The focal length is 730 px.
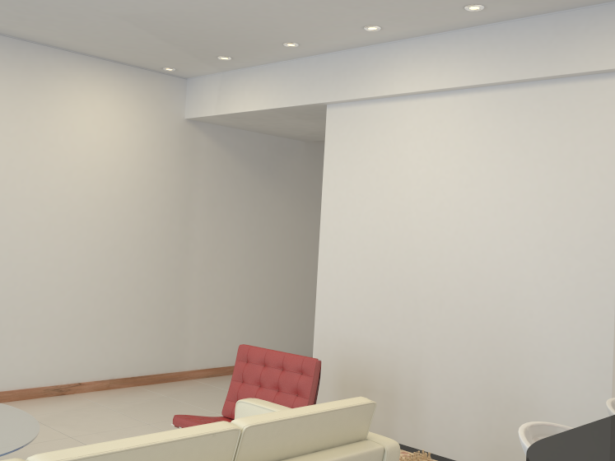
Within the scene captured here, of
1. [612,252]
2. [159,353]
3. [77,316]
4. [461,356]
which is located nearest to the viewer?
[612,252]

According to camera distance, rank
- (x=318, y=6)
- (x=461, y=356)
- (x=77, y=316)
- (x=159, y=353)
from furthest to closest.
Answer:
(x=159, y=353) → (x=77, y=316) → (x=461, y=356) → (x=318, y=6)

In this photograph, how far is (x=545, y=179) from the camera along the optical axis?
499cm

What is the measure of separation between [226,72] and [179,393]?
319 centimetres

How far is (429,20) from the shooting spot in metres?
5.19

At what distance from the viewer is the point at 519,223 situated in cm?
511

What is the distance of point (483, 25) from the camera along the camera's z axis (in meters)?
5.25

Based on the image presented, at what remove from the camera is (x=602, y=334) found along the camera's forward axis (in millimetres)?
4701

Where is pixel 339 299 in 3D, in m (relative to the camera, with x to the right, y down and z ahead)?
(0.27, 0.57, 6.17)

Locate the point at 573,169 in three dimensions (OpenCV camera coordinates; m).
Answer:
(1.74, -0.41, 4.86)

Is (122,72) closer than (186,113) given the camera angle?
Yes

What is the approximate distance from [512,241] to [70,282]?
398 centimetres

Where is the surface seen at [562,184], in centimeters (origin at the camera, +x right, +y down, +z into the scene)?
(169, -31, 490)

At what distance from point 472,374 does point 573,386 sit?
2.38ft

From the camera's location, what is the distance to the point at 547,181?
4978 millimetres

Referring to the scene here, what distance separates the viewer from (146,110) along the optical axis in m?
7.25

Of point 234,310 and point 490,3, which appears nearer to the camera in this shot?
point 490,3

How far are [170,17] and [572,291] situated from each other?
3450 mm

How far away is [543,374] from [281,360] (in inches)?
68.1

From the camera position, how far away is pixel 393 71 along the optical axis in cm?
577

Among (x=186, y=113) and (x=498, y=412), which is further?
(x=186, y=113)

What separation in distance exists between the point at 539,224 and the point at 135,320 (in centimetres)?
410

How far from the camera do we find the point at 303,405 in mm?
4725
